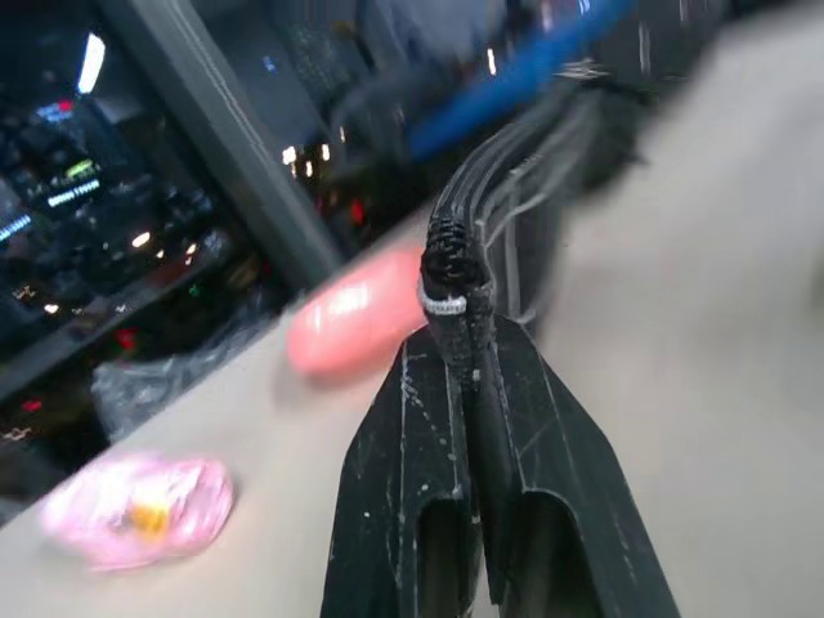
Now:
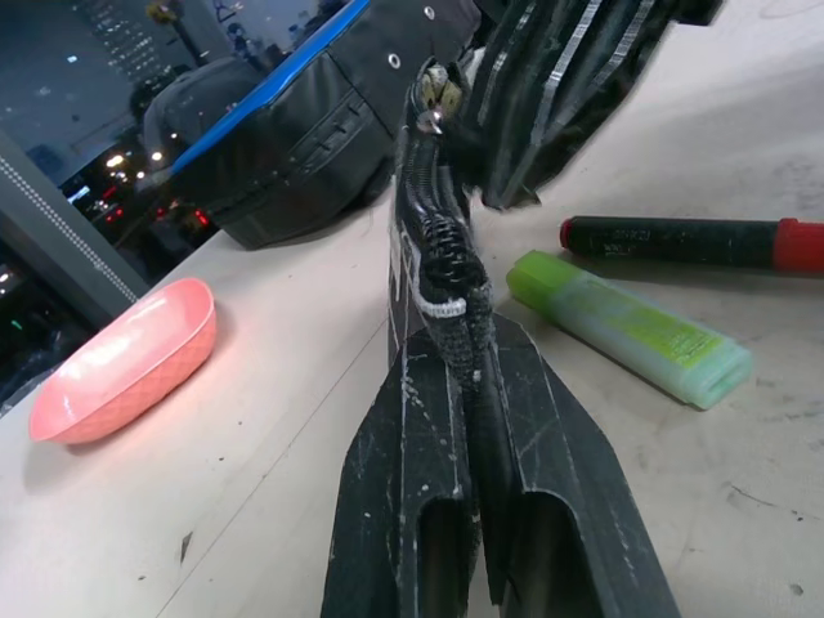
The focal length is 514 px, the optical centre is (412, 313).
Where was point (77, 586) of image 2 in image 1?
hidden
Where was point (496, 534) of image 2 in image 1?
on the gripper
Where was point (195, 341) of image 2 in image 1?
hidden
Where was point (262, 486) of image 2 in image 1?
hidden
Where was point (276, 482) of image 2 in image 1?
hidden
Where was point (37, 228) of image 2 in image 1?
[264, 198]
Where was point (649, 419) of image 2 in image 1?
out of view
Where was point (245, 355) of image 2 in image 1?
hidden
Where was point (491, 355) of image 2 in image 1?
on the gripper
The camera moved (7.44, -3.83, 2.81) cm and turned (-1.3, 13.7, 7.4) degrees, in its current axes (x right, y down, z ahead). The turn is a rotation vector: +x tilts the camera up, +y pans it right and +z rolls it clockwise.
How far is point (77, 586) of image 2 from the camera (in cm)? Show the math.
Same point in image 1: hidden, so can't triangulate
Estimated depth ~ 23.9 cm
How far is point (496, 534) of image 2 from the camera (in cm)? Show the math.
Same point in image 1: it moves with the camera, so can't triangulate
Estimated depth ~ 6.3 cm
